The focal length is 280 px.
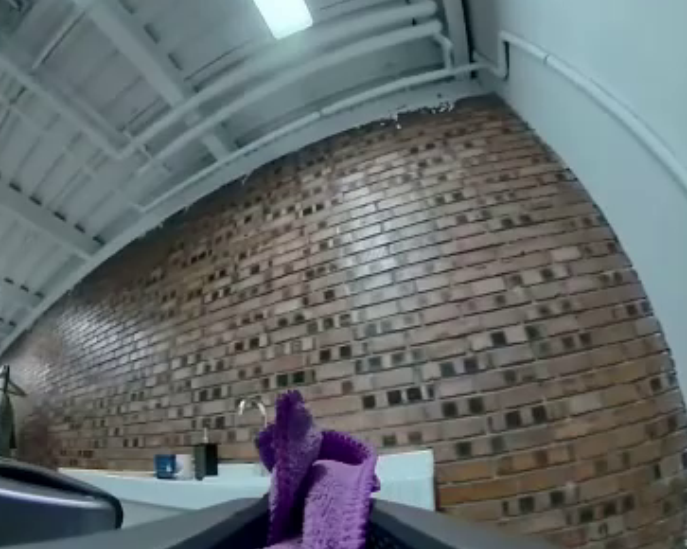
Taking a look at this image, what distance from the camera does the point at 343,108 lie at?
63.84 inches

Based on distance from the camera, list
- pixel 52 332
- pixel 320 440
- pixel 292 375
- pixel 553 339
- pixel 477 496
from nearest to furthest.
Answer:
pixel 320 440, pixel 477 496, pixel 553 339, pixel 292 375, pixel 52 332

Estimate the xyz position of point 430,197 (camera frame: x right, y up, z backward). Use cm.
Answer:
(35.4, 32.1, -119.8)

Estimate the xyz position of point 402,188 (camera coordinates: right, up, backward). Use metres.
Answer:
(0.253, 0.376, -1.271)

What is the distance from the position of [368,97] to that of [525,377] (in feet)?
5.092

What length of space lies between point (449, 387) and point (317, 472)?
32.06 inches

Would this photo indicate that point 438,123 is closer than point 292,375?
No

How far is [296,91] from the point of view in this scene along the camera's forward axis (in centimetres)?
182.8

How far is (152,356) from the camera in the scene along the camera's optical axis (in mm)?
1236

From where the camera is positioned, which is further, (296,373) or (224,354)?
(224,354)

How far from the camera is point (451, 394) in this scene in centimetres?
76.9

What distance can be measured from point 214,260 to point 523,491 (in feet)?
5.227

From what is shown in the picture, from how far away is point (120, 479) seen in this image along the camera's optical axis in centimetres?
39.0

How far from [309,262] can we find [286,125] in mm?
921

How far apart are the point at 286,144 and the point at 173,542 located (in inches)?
75.03

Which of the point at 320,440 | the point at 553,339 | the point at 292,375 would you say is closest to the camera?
the point at 320,440

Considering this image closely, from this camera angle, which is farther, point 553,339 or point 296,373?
point 296,373

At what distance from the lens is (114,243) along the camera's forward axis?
2.060 m

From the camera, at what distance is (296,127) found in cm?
162.7

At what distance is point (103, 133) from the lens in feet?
4.830

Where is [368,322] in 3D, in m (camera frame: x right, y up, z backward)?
(0.086, -0.162, -0.976)

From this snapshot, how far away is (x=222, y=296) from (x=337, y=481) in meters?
1.316

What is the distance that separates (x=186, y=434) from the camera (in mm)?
941
